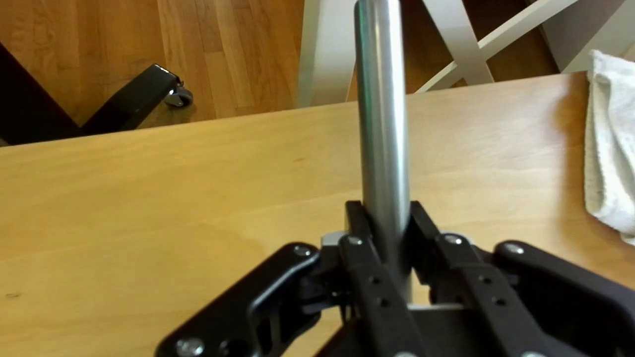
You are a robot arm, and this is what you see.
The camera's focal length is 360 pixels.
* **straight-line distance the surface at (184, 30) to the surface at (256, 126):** 103.4 centimeters
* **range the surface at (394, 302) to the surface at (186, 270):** 13.2 centimeters
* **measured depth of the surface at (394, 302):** 8.9 centimeters
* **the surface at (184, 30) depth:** 109.5 centimeters
